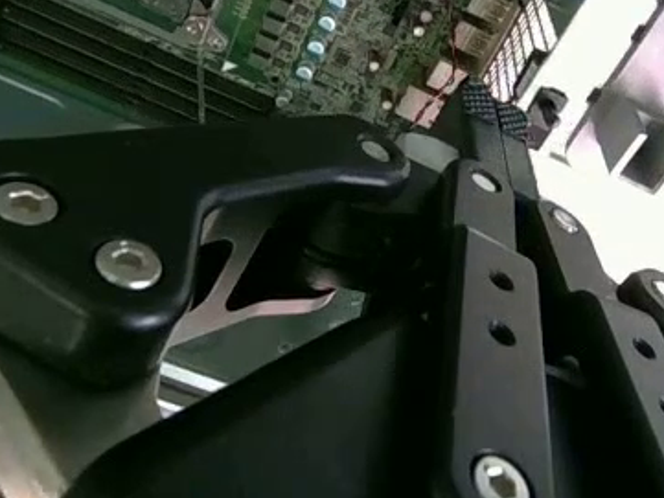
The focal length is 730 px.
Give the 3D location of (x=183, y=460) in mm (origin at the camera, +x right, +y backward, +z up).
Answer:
(-12, -64, -17)

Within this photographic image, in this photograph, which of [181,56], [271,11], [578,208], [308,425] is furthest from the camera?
[578,208]

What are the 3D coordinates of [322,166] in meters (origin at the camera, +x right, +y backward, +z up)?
(-0.001, -0.102, 0.012)

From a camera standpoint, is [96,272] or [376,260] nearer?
[96,272]

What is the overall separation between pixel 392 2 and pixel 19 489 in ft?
0.989

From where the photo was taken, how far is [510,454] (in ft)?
0.220

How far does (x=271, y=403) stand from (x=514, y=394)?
24 mm

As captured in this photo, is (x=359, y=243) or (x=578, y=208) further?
(x=578, y=208)

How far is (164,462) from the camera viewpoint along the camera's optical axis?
0.208 ft

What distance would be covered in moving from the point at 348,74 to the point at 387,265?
10.49 inches

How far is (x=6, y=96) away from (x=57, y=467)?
0.348 meters

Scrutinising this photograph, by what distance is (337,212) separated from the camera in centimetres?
10.6

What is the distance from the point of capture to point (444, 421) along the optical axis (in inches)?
2.68

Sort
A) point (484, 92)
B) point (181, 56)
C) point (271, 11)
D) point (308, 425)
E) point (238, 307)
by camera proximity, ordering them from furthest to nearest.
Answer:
point (181, 56), point (271, 11), point (484, 92), point (238, 307), point (308, 425)

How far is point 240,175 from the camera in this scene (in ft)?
0.310

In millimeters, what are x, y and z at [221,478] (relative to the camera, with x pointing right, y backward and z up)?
(-9, -64, -19)

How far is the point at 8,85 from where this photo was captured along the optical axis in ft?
1.248

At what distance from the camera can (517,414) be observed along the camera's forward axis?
0.072 m

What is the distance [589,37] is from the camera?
18.4cm

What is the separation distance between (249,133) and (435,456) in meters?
0.055

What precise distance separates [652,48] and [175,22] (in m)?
0.237

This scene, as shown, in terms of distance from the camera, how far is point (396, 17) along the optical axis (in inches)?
13.06

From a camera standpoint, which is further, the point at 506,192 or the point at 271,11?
the point at 271,11
